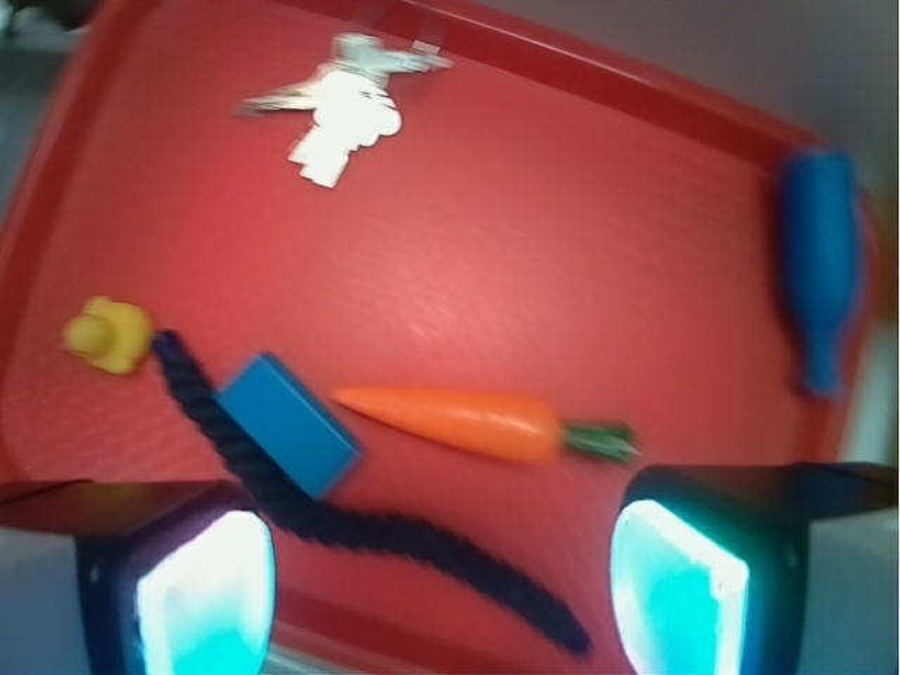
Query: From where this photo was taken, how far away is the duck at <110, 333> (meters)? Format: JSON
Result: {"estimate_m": 0.197}
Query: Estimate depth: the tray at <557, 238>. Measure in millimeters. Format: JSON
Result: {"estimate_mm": 223}
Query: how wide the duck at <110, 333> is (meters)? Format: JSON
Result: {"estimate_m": 0.032}
